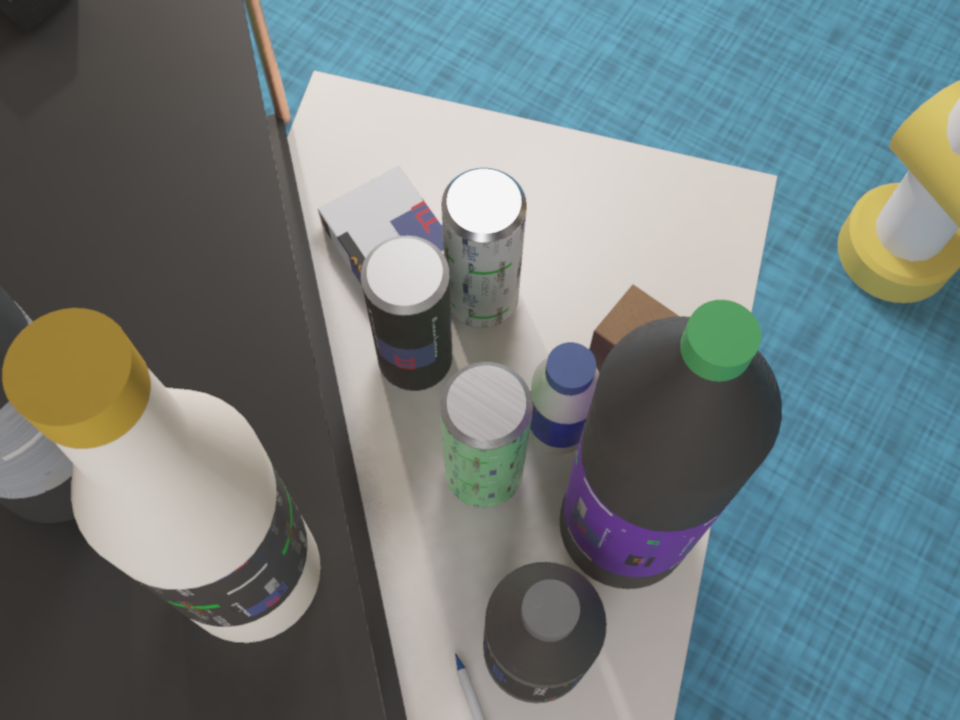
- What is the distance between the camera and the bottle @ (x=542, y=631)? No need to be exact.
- About 22in from the camera.
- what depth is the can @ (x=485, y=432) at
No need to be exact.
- Depth: 24in.
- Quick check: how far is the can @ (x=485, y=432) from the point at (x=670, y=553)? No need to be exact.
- About 5in, straight-line.
